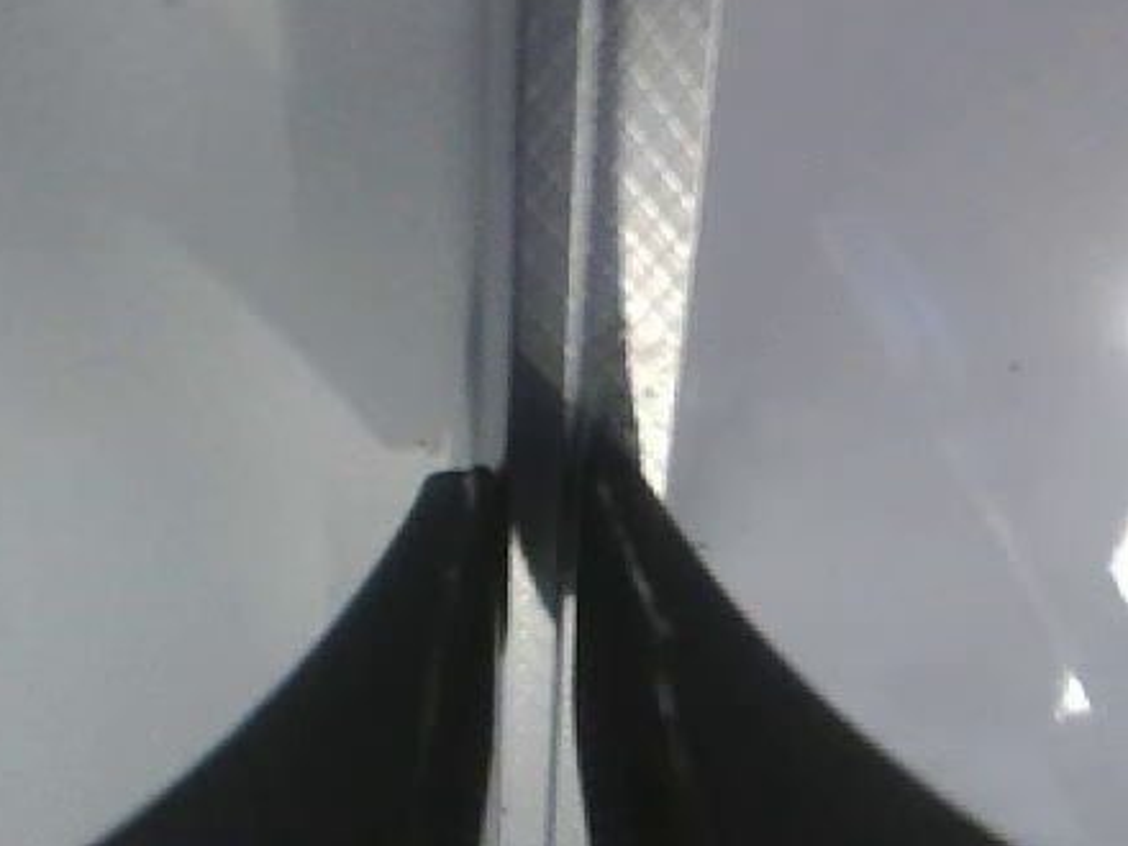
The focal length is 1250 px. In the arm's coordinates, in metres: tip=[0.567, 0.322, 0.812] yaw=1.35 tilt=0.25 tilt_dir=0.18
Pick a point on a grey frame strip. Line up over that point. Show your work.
Grey frame strip: at (657, 44)
Spot straight below the gripper: (538, 524)
Error right in the picture ≈ 0.010 m
Error up in the picture ≈ 0.048 m
Picture right, in the arm's axes = (cos(yaw), sin(yaw)) = (cos(1.35), sin(1.35)) = (0.219, 0.976)
Picture up, in the arm's axes = (-sin(yaw), cos(yaw)) = (-0.976, 0.219)
Move = error right · picture right + error up · picture up = 0.010 · (0.219, 0.976) + 0.048 · (-0.976, 0.219) = (-0.045, 0.020) m
New position = tip + move = (0.567, 0.322) + (-0.045, 0.020) = (0.522, 0.342) m
Length of the move = √((-0.045)² + 0.020²) = 0.049 m
Lined up to begin with (within 0.02 m)? 0.049 ≥ 0.02, so no
